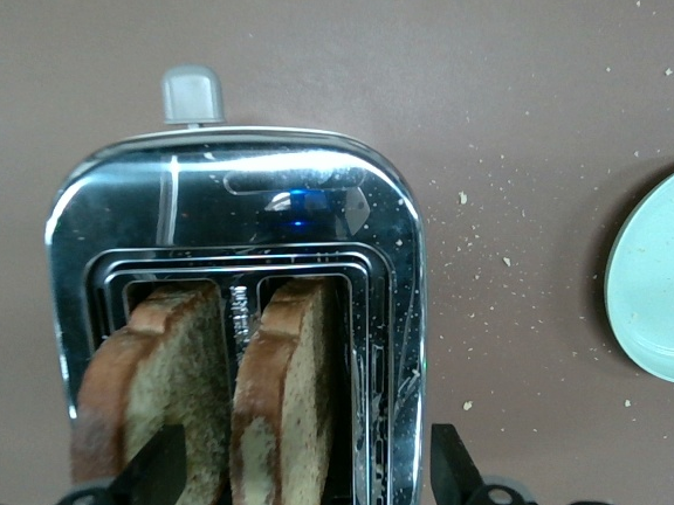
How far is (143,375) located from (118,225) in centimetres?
5.6

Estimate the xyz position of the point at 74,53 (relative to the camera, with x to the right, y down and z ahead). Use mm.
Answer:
(-182, -138, 315)

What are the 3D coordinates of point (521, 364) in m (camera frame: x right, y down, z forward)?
(0.161, 0.098, 0.393)

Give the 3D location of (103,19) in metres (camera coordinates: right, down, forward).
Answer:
(-0.159, -0.159, 0.311)

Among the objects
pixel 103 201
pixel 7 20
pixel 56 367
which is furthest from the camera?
pixel 56 367

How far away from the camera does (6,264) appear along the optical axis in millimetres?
344

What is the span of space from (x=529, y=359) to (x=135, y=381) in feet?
1.128

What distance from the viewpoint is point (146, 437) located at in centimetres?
15.2

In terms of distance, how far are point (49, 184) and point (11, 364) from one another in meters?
0.154

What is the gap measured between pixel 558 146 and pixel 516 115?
43 millimetres

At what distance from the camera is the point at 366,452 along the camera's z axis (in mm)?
195

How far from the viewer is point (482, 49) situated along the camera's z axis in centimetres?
33.3

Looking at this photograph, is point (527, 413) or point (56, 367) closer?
point (56, 367)

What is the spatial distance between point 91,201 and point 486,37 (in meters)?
0.293

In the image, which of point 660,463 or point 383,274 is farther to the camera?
point 660,463

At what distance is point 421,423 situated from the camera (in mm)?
197

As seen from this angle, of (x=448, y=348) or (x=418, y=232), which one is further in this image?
(x=448, y=348)

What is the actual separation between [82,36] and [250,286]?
255 mm

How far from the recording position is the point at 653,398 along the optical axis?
0.410 metres

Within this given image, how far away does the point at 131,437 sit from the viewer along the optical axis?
5.65 inches

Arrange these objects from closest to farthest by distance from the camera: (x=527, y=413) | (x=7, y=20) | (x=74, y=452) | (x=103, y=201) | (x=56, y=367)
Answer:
(x=74, y=452) < (x=103, y=201) < (x=7, y=20) < (x=56, y=367) < (x=527, y=413)

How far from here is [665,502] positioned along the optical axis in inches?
17.27

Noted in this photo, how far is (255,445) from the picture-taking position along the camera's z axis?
0.145 m
